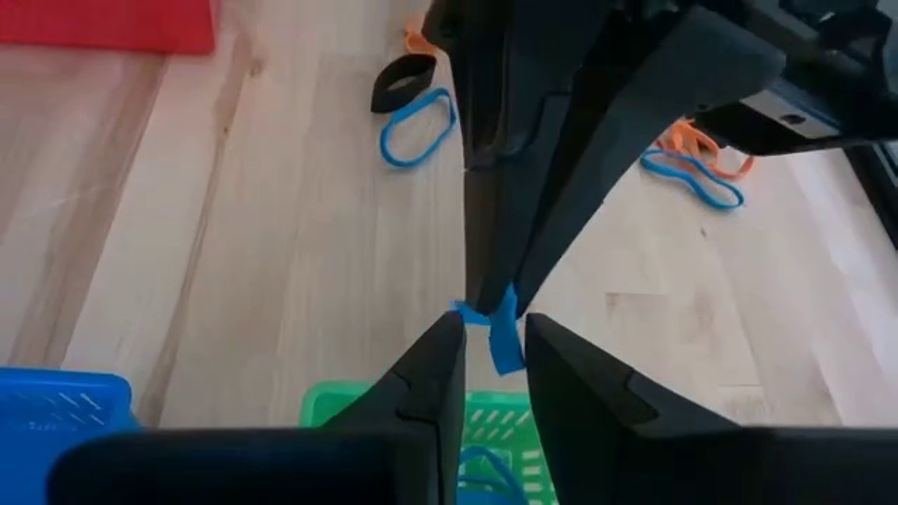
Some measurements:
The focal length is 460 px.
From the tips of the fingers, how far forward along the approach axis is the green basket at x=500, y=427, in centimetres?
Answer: 6.9 centimetres.
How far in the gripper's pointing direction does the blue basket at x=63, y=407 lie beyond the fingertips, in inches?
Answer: 1.8 inches.
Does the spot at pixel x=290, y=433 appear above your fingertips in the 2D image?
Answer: No.
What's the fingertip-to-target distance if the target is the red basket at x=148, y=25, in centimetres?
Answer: 30.3 centimetres.
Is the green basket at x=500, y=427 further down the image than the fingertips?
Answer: Yes.
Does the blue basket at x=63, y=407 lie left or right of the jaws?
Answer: Left.
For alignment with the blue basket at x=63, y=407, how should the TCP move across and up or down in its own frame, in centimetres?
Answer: Left 16.1 centimetres; down 6.2 centimetres.
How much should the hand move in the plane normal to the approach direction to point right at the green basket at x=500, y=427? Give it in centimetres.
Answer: Right 1.1 centimetres; down 9.0 centimetres.
